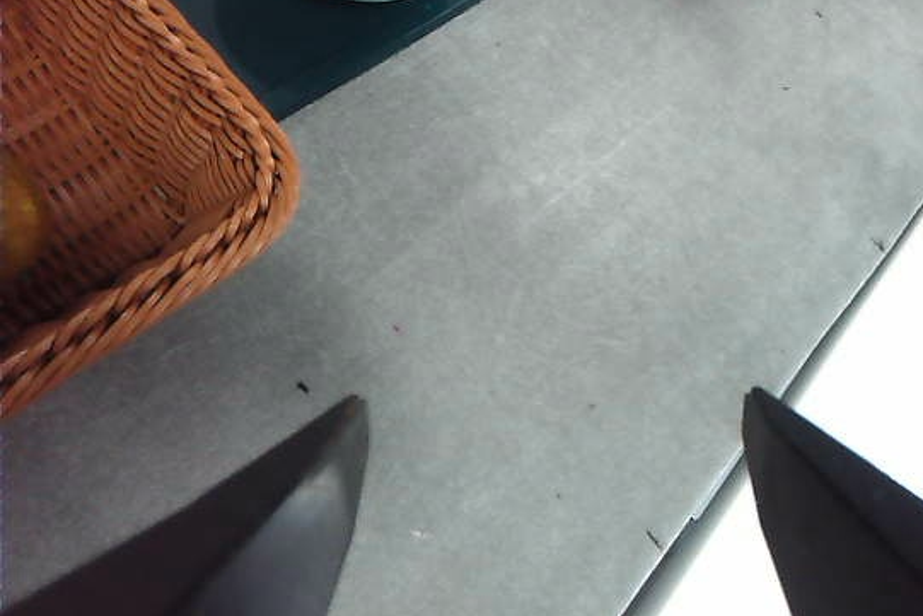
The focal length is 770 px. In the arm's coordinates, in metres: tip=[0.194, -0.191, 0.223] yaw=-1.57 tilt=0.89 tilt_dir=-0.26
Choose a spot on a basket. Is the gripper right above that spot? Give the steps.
Basket: at (120, 142)
Going straight down, the gripper lands at: (401, 551)
Gap right in the picture ~ -0.125 m
Gap up in the picture ~ 0.142 m
Picture right, in the arm's axes = (cos(yaw), sin(yaw)) = (cos(-1.57), sin(-1.57)) = (0.001, -1.000)
Picture up, in the arm's axes = (-sin(yaw), cos(yaw)) = (1.000, 0.001)
Move = gap right * picture right + gap up * picture up = -0.125 * (0.001, -1.000) + 0.142 * (1.000, 0.001) = (0.142, 0.125) m
New position = tip + move = (0.194, -0.191) + (0.142, 0.125) = (0.336, -0.066) m
Length of the move = sqrt(0.142**2 + 0.125**2) = 0.189 m
Lined up (within 0.02 m)? 0.189 >= 0.02, so no
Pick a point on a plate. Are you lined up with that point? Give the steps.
Plate: at (306, 31)
Going straight down, the gripper lands at: (401, 551)
Gap right in the picture ~ -0.067 m
Gap up in the picture ~ 0.220 m
Picture right, in the arm's axes = (cos(yaw), sin(yaw)) = (cos(-1.57), sin(-1.57)) = (0.001, -1.000)
Picture up, in the arm's axes = (-sin(yaw), cos(yaw)) = (1.000, 0.001)
Move = gap right * picture right + gap up * picture up = -0.067 * (0.001, -1.000) + 0.220 * (1.000, 0.001) = (0.220, 0.067) m
New position = tip + move = (0.194, -0.191) + (0.220, 0.067) = (0.414, -0.124) m
Length of the move = sqrt(0.220**2 + 0.067**2) = 0.230 m
Lined up (within 0.02 m)? 0.230 >= 0.02, so no
